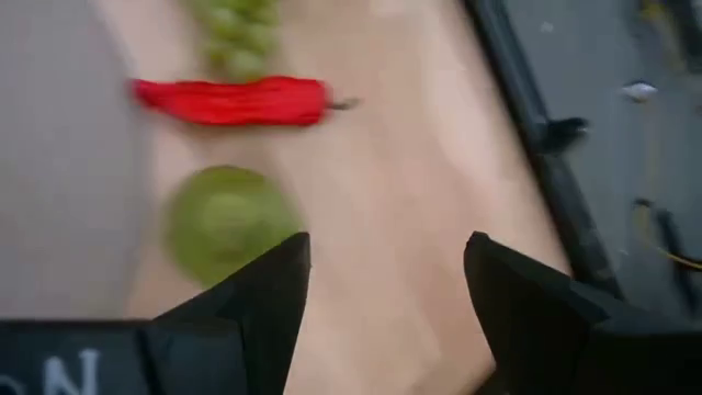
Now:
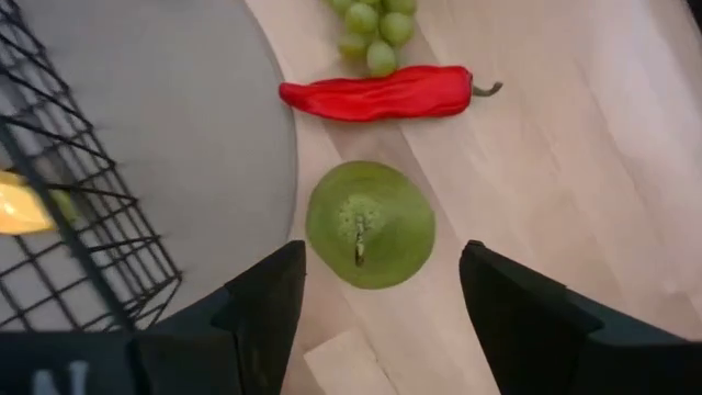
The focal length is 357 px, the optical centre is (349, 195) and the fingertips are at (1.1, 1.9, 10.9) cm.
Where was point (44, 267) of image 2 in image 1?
out of view
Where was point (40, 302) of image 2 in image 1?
out of view
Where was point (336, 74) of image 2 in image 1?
[198, 76]
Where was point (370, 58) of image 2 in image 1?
[234, 64]
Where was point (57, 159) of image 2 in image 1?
out of view
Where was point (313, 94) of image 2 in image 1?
[173, 95]
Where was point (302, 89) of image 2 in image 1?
[160, 88]
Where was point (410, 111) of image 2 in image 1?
[274, 118]
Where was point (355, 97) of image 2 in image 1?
[218, 100]
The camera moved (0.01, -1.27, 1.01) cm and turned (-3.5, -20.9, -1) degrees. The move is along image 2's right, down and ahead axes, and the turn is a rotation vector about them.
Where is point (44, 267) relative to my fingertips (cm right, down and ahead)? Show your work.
Same point in image 1: out of view, so can't triangulate
Depth ≈ 21.7 cm
Right of the camera ≈ -18.8 cm
Down from the camera ≈ 4.4 cm
Offset = (right, down, depth) - fingertips = (-18.8, 4.4, 21.7) - (1.1, 1.9, 10.9) = (-19.9, 2.5, 10.8) cm
Between the fingers? no
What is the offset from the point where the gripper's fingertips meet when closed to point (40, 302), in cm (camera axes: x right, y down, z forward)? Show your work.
Same point in image 1: out of view, so can't triangulate
Depth ≈ 21.6 cm
Right of the camera ≈ -19.0 cm
Down from the camera ≈ 6.6 cm
Offset = (right, down, depth) - fingertips = (-19.0, 6.6, 21.6) - (1.1, 1.9, 10.9) = (-20.1, 4.7, 10.7) cm
Between the fingers? no
